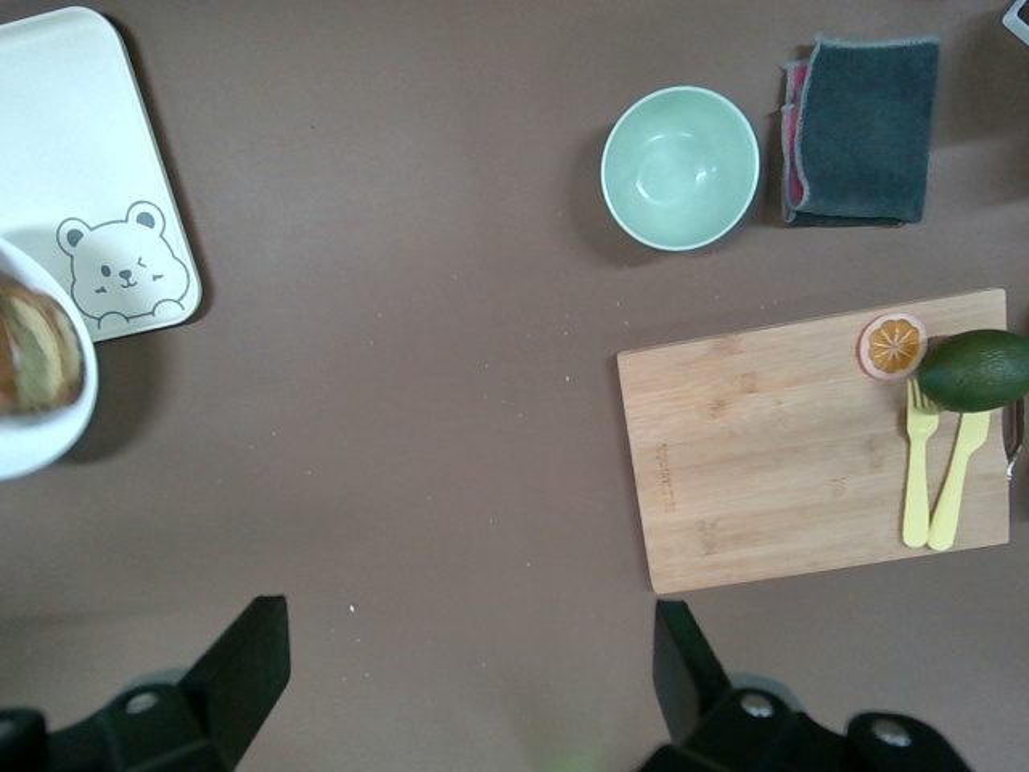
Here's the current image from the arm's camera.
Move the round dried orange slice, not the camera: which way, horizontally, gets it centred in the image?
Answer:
Left.
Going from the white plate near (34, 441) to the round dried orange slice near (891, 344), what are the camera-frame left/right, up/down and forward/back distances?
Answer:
Right 75.0 centimeters, then up 8.4 centimeters, then back 2.5 centimeters.
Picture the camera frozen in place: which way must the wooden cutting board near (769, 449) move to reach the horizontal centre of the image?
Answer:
Left.
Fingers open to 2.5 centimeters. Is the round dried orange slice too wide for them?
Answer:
Yes.
